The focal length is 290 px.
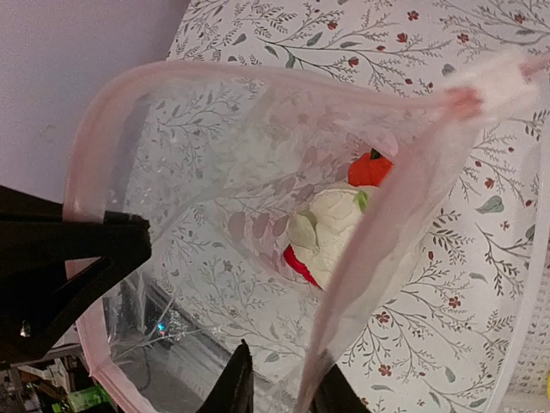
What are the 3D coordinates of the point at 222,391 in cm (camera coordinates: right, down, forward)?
(-1.4, 4.8, 6.4)

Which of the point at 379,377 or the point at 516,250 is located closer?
the point at 516,250

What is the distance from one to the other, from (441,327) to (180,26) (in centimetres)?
73.7

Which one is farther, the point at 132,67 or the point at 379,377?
the point at 132,67

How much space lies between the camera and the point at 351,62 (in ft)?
1.15

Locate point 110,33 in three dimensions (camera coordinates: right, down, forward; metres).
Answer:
(-0.359, -0.372, 0.489)

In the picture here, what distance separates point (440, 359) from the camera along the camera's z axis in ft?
0.91

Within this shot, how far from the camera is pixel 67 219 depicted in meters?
0.08

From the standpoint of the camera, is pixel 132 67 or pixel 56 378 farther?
pixel 56 378

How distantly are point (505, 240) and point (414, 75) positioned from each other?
219mm

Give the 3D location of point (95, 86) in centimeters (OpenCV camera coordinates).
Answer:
(-39.0, -25.6, 51.5)

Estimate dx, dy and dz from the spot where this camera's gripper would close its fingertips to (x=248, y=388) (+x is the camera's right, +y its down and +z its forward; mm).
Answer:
(-9, 0, -20)

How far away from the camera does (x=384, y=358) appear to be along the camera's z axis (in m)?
0.32

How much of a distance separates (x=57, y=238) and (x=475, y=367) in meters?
0.40

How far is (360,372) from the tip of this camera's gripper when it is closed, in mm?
308

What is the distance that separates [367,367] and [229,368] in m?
0.33

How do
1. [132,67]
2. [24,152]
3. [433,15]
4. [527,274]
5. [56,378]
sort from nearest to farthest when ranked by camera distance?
[527,274] → [433,15] → [24,152] → [132,67] → [56,378]

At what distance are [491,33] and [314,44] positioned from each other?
0.816ft

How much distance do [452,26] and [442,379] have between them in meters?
0.43

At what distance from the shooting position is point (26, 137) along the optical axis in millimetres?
428

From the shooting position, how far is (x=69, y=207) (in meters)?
0.08

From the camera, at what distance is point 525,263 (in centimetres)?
23.4

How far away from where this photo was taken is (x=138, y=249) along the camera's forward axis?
0.10 metres

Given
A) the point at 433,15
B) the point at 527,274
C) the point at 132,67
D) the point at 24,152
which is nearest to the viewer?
the point at 527,274

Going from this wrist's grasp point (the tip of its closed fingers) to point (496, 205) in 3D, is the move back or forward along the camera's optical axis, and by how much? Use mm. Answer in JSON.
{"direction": "forward", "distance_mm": 163}

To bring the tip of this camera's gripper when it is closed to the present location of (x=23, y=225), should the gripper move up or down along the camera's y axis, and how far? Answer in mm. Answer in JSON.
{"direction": "up", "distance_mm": 46}

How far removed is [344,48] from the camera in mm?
355
